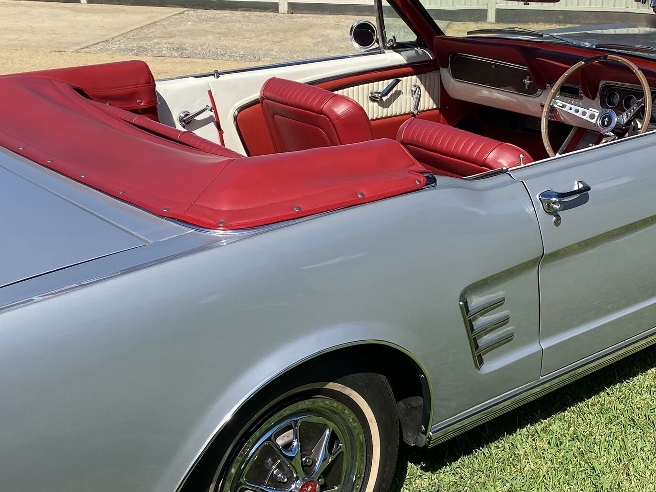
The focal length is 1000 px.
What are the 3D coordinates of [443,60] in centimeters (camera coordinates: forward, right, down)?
(435, 51, -81)

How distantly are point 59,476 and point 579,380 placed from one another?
7.23ft

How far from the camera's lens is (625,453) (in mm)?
3251

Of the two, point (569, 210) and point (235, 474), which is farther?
point (569, 210)

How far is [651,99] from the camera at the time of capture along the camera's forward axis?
3575 millimetres

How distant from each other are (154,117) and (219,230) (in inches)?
55.1

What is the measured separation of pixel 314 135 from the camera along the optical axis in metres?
3.15

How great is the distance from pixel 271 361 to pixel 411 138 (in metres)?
1.17

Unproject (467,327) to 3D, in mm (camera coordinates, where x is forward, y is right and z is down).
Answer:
(2641, 369, 215)

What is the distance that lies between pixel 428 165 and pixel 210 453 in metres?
1.25

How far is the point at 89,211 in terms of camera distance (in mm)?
2423

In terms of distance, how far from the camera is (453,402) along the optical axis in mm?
2711

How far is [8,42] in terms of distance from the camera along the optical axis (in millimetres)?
11031

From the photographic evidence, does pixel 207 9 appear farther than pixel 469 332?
Yes

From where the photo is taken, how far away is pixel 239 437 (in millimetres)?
2326

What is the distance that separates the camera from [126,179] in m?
2.51

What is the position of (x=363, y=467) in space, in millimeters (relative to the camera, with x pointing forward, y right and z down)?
(2683, 95, 588)

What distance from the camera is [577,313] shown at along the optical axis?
2955 mm

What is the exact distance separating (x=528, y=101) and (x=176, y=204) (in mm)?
2011

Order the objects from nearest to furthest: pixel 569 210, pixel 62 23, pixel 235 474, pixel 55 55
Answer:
pixel 235 474 → pixel 569 210 → pixel 55 55 → pixel 62 23

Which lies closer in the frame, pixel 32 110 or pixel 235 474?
pixel 235 474

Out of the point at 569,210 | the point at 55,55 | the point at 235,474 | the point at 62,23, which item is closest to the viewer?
the point at 235,474

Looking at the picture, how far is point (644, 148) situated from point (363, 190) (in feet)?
3.57
